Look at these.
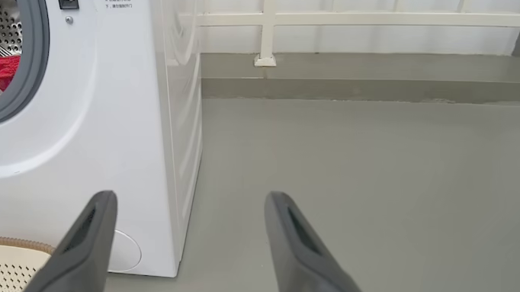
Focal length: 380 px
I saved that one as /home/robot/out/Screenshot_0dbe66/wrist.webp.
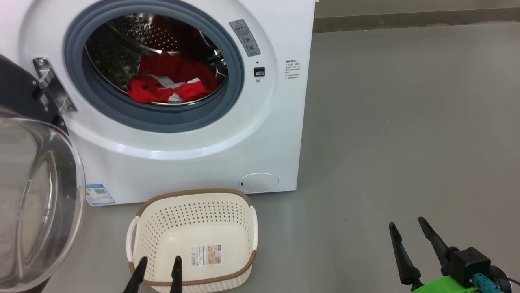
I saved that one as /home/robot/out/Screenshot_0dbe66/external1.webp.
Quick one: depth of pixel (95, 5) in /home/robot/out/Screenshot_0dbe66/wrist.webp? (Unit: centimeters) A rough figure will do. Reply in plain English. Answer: Maybe 35 cm.
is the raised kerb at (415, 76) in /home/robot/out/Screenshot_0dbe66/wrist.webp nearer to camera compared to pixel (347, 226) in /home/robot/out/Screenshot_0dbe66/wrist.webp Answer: nope
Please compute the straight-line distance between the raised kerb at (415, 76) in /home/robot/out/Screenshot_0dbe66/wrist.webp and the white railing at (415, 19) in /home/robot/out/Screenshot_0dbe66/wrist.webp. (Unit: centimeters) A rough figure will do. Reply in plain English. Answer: The distance is about 16 cm.
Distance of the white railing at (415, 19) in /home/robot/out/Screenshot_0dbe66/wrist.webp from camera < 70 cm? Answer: nope
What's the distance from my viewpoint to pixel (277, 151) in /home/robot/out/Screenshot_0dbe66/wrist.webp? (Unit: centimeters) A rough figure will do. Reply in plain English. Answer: 92 cm or so.
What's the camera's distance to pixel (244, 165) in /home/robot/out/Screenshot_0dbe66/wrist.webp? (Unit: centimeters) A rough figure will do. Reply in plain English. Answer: It's roughly 86 cm from the lens.
